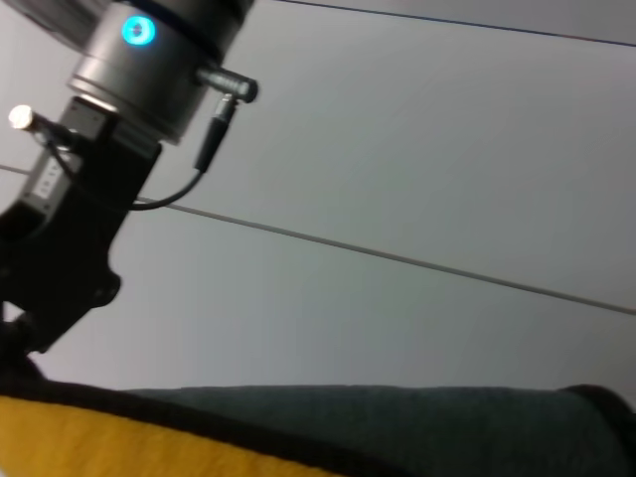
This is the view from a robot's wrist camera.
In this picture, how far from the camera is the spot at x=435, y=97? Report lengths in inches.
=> 28.3 in
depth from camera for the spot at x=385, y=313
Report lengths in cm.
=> 57.4 cm
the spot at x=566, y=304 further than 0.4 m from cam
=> yes
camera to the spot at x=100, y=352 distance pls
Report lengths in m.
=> 0.571 m
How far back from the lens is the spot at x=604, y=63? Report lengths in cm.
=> 72.8 cm
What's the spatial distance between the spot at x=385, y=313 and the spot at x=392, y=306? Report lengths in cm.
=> 1.0 cm
